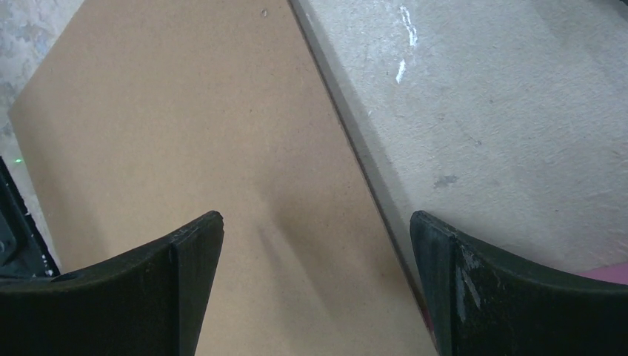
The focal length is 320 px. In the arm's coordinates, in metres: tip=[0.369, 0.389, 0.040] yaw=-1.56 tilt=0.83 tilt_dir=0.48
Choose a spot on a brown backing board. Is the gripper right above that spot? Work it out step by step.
Brown backing board: at (173, 116)
Where the gripper would land: (336, 205)
Error right in the picture ≈ -0.116 m
Error up in the picture ≈ 0.048 m
Picture right, in the arm's axes = (cos(yaw), sin(yaw)) = (cos(-1.56), sin(-1.56)) = (0.011, -1.000)
Picture up, in the arm's axes = (-sin(yaw), cos(yaw)) = (1.000, 0.011)
Move = error right × picture right + error up × picture up = -0.116 × (0.011, -1.000) + 0.048 × (1.000, 0.011) = (0.047, 0.117) m
New position = tip + move = (0.369, 0.389) + (0.047, 0.117) = (0.416, 0.506) m
Length of the move = √(0.047² + 0.117²) = 0.126 m
Lined up (within 0.02 m)? 0.126 ≥ 0.02, so no
